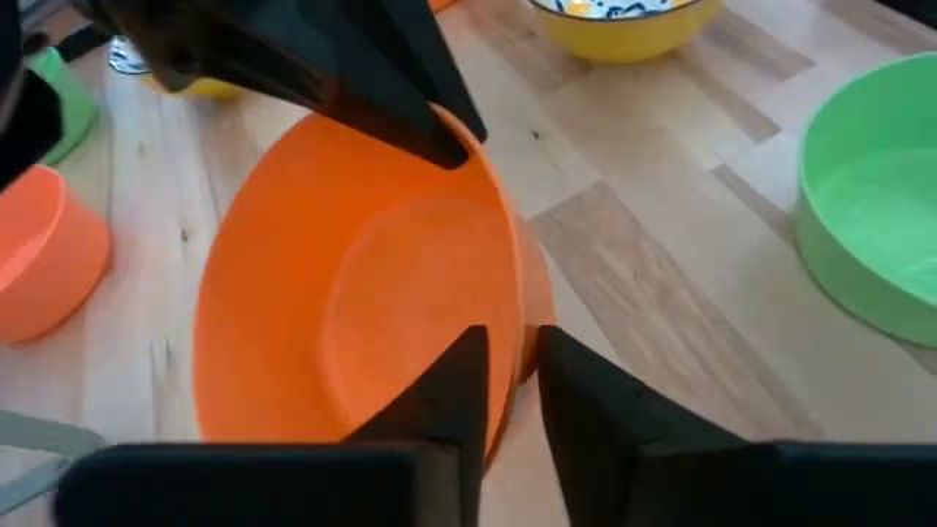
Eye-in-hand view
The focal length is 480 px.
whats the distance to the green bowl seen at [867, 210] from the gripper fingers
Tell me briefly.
The green bowl seen at [867, 210] is 0.191 m away.
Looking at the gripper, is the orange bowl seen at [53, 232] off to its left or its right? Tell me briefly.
Left.
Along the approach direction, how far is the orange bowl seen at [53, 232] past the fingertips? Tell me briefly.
Close to 0.161 m.
